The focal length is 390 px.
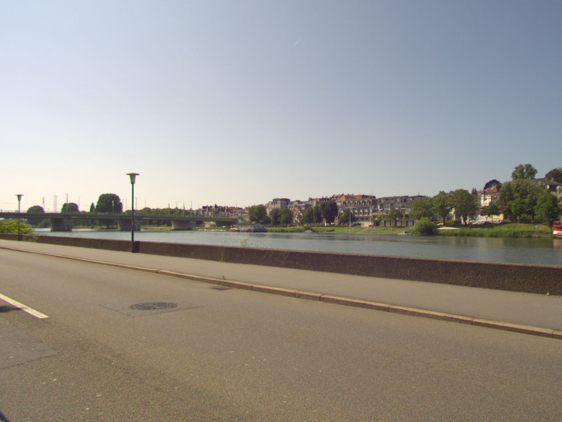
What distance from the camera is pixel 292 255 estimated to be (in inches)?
496

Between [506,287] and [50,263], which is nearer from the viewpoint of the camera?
[506,287]

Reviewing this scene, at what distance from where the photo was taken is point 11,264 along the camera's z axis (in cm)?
1595

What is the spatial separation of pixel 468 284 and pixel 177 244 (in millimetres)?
12883

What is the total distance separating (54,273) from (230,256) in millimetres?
5707

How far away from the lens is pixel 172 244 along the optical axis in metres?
18.0

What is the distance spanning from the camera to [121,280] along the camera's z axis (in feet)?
36.7

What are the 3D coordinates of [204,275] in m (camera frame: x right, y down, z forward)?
(-2.21, 1.83, 11.39)

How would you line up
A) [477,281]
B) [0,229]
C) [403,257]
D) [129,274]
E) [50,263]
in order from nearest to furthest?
[477,281] → [403,257] → [129,274] → [50,263] → [0,229]

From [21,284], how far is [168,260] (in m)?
6.98

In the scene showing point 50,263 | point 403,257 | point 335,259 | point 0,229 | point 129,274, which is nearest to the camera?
point 403,257

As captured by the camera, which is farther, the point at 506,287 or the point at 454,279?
the point at 454,279

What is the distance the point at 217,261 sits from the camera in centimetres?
1526

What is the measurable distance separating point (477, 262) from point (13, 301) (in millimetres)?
9620

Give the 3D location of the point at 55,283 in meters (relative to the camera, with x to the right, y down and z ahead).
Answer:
(-5.83, 1.83, 10.31)

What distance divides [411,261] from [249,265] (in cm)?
612

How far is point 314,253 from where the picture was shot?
11986 millimetres

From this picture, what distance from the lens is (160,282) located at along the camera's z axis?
10.8 meters

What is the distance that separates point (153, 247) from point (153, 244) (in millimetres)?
184

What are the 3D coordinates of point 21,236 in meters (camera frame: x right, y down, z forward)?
(-22.25, 2.12, 34.35)

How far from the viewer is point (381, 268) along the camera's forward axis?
10.3 metres

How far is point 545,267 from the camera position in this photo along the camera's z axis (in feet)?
25.4

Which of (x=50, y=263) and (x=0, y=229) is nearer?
(x=50, y=263)
